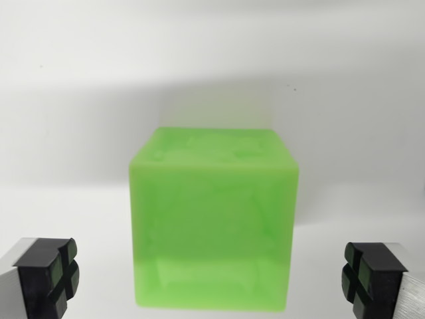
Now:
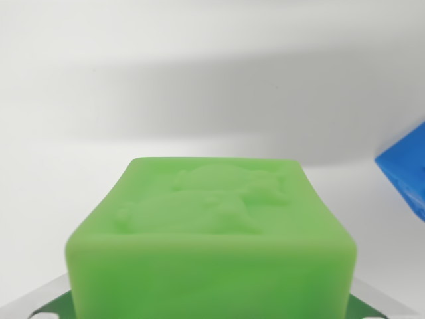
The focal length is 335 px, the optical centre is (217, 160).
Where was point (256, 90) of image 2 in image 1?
[268, 93]
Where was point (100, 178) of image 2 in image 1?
[57, 211]
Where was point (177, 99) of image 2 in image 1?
[159, 105]
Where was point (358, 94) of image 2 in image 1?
[409, 99]
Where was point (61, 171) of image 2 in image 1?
[4, 201]
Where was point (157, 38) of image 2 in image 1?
[128, 21]
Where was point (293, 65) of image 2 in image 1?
[319, 59]
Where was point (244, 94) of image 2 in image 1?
[251, 99]
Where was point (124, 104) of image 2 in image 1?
[86, 113]
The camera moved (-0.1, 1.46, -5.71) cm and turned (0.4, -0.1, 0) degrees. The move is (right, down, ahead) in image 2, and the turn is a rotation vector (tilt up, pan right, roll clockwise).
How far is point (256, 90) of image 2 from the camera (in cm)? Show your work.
In image 1: (268, 93)
Lens distortion: small
With the camera's turn undone = (268, 93) rotated by (-0.4, 0.1, 0) degrees = (269, 95)
Parallax in x = 269 - 256 = 13 px
Pixels from centre = 269 - 217 = 52 px
Depth = (focal length · move right - pixels from centre · move ahead) / parallax = (335 · (-0.1) - 52 · (-5.71)) / 13 = (-33.5 - (-296.92)) / 13 = 263.42 / 13 = 20.3 cm
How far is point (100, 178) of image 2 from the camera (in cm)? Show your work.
In image 1: (57, 211)
Lens distortion: small
With the camera's turn undone = (57, 211) rotated by (-0.4, 0.1, 0) degrees = (58, 213)
Parallax in x = 58 - 100 = -42 px
Pixels from centre = 58 - 217 = -159 px
Depth = (focal length · move right - pixels from centre · move ahead) / parallax = (335 · (-0.1) - (-159) · (-5.71)) / (-42) = (-33.5 - 907.89) / (-42) = -941.39 / (-42) = 22.4 cm
